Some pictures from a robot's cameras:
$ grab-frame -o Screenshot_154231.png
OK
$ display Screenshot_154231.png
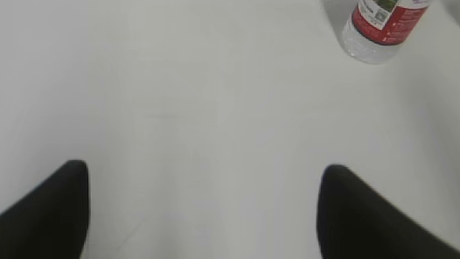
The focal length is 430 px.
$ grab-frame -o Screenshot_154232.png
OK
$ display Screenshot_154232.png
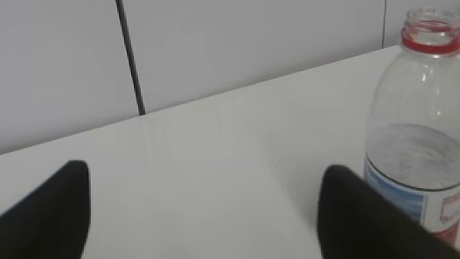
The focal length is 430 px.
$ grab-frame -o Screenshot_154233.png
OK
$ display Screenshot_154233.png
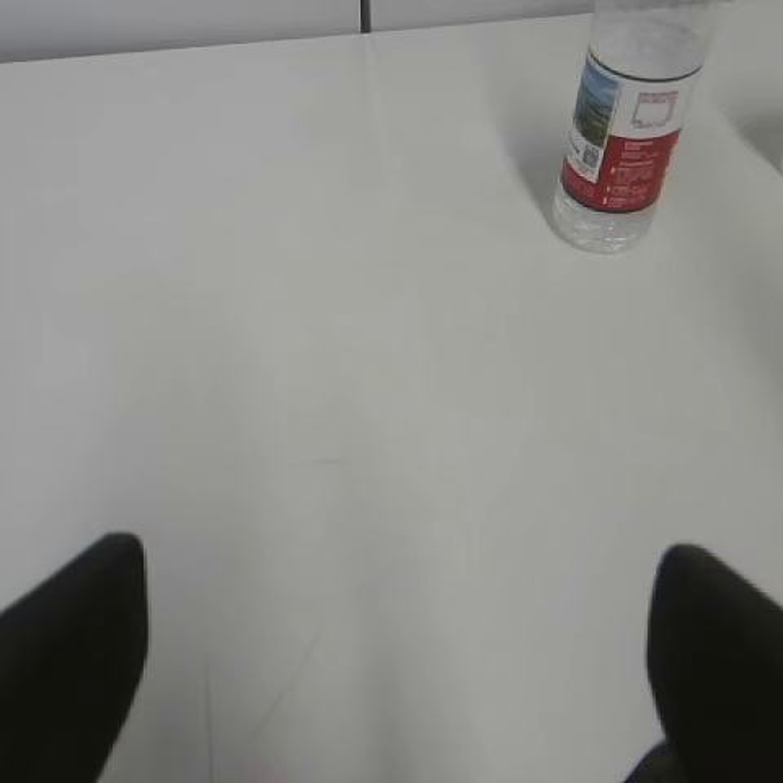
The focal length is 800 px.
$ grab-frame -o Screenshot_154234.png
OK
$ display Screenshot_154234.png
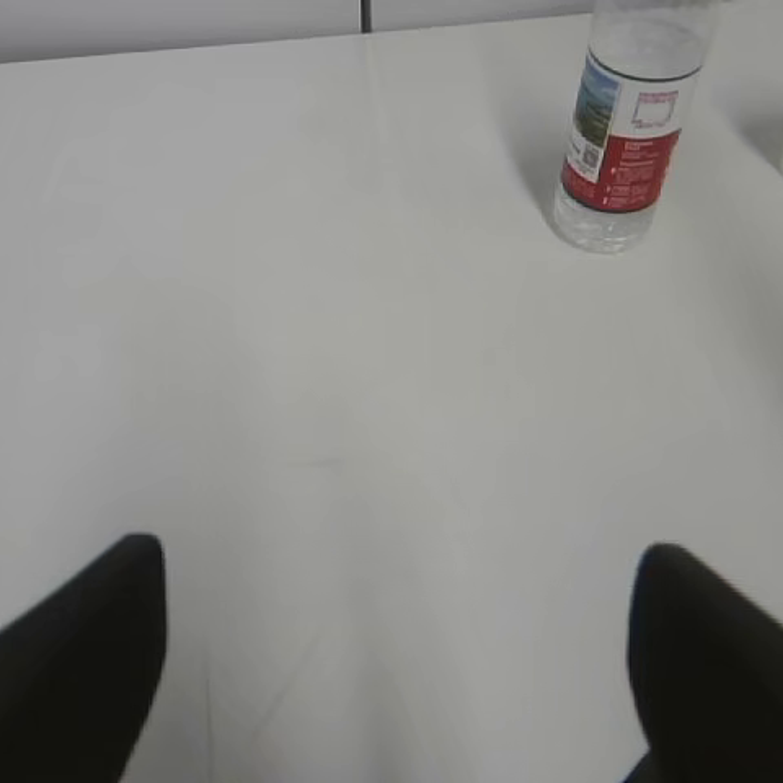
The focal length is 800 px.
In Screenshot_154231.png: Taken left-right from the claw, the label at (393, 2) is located 0.17 m to the right.
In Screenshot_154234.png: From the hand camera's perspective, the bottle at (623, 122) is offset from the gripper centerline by 0.04 m up.
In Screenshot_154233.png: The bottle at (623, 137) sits 0.38 m from the gripper's fingertips.
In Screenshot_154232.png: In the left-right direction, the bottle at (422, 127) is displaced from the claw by 0.13 m to the right.
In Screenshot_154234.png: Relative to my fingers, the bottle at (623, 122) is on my right.
